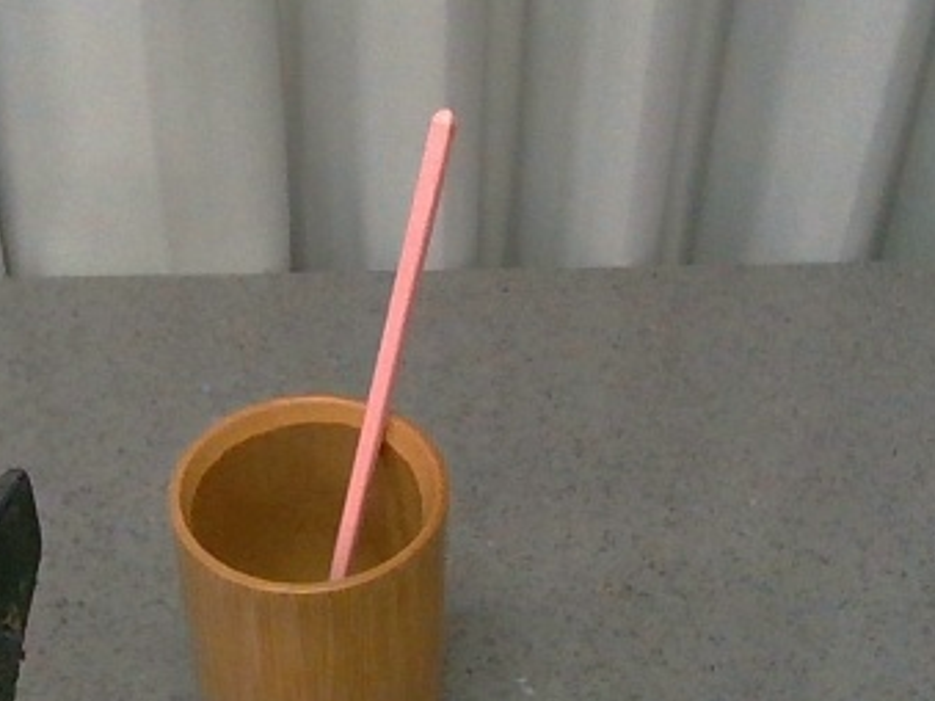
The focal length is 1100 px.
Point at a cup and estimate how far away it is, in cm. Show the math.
Location: (313, 666)
Edges: (191, 630), (442, 630)
Size in pixels = 442 - 191 = 251 px
True size ~ 7.2 cm
Distance from the camera = focal length * true size / size in pixels = 1100 * 7.2 / 251 = 31.6 cm
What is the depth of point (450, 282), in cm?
65.0
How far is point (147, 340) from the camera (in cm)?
59.6
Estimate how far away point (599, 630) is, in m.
0.43
